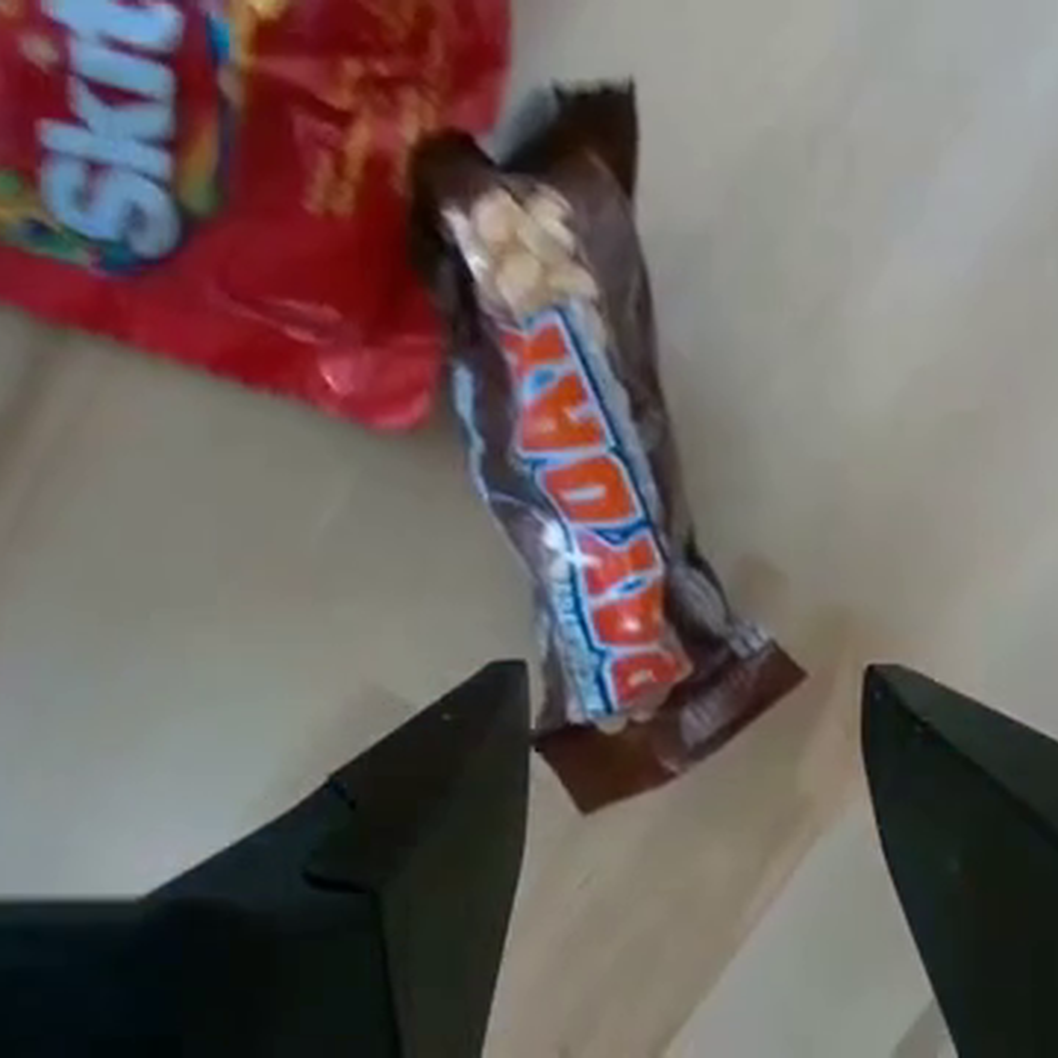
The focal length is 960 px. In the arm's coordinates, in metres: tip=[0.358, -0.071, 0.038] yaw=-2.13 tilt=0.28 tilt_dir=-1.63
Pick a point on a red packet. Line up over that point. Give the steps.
Red packet: at (168, 148)
Where the gripper would land: (654, 650)
Gap right in the picture ≈ -0.056 m
Gap up in the picture ≈ 0.063 m
Picture right, in the arm's axes = (cos(yaw), sin(yaw)) = (cos(-2.13), sin(-2.13)) = (-0.531, -0.848)
Picture up, in the arm's axes = (-sin(yaw), cos(yaw)) = (0.848, -0.531)
Move = gap right × picture right + gap up × picture up = -0.056 × (-0.531, -0.848) + 0.063 × (0.848, -0.531) = (0.083, 0.014) m
Goal = tip + move = (0.358, -0.071) + (0.083, 0.014) = (0.441, -0.057) m
Length of the move = √(0.083² + 0.014²) = 0.084 m
Lined up to begin with (within 0.02 m)? 0.084 ≥ 0.02, so no
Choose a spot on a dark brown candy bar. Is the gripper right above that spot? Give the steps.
Dark brown candy bar: at (580, 504)
Where the gripper would land: (654, 650)
Gap right in the picture ≈ -0.010 m
Gap up in the picture ≈ 0.021 m
Picture right, in the arm's axes = (cos(yaw), sin(yaw)) = (cos(-2.13), sin(-2.13)) = (-0.531, -0.848)
Picture up, in the arm's axes = (-sin(yaw), cos(yaw)) = (0.848, -0.531)
Move = gap right × picture right + gap up × picture up = -0.010 × (-0.531, -0.848) + 0.021 × (0.848, -0.531) = (0.023, -0.003) m
Goal = tip + move = (0.358, -0.071) + (0.023, -0.003) = (0.381, -0.074) m
Length of the move = √(0.023² + (-0.003)²) = 0.023 m
Lined up (within 0.02 m)? 0.023 ≥ 0.02, so no
